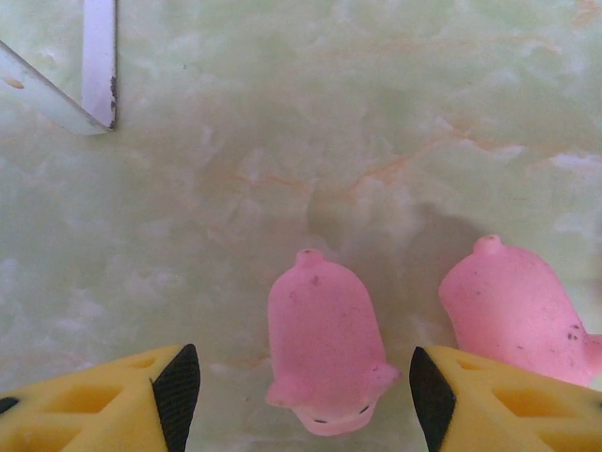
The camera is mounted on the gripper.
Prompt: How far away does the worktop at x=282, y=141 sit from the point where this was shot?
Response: 12.7 cm.

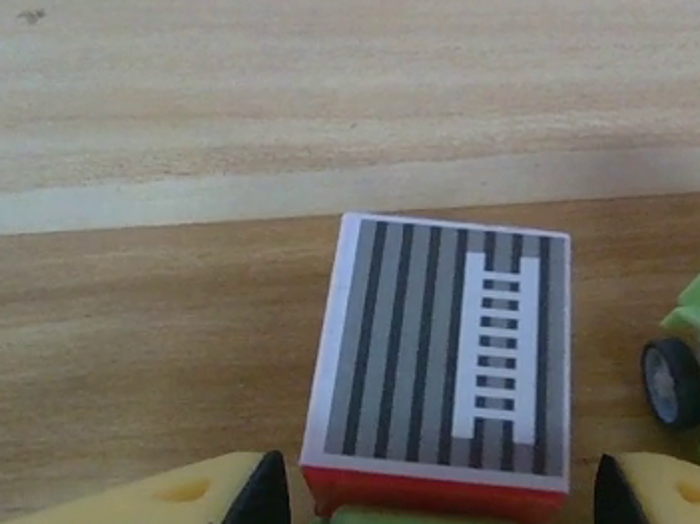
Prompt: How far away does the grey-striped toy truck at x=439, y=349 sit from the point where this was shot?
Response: 8.3 cm.

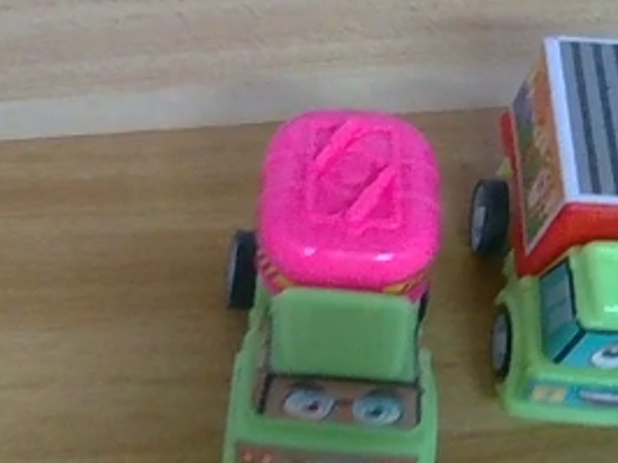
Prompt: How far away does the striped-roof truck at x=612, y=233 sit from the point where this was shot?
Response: 13.2 cm.

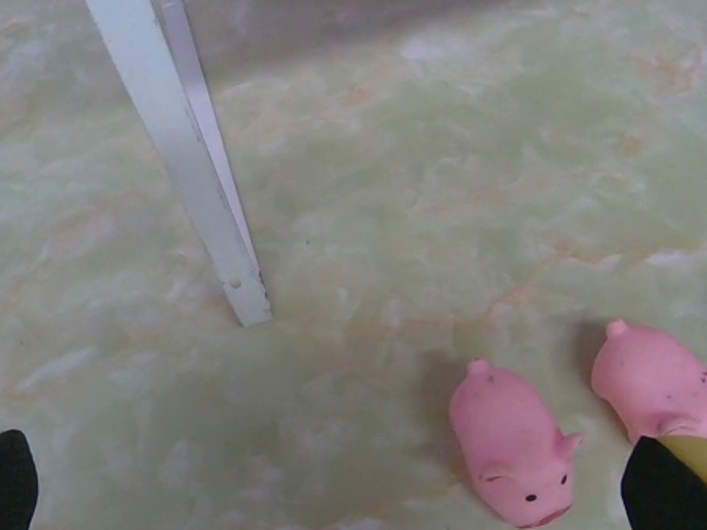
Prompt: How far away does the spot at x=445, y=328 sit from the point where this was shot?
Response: 23.1 cm.

